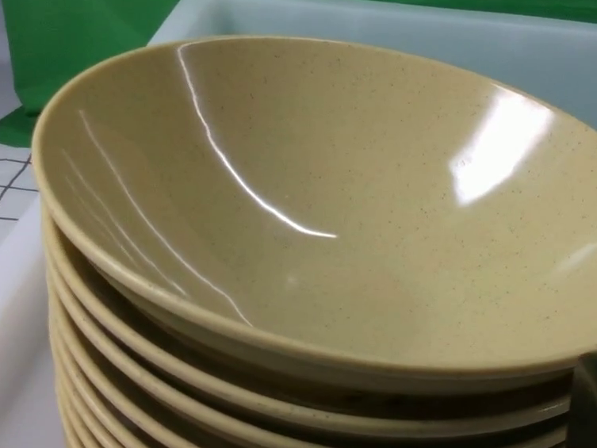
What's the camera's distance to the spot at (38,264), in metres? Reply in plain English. The z-distance from the camera to the spot at (38,264) is 0.300 metres.
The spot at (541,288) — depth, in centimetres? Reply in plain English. From the viewpoint of this photo, the spot at (541,288) is 26.6 centimetres away.
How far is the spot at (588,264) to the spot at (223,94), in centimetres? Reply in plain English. The estimated distance from the spot at (223,94) to the spot at (588,264) is 16.6 centimetres.
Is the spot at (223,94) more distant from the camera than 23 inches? nope
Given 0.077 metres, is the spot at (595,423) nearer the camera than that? nope
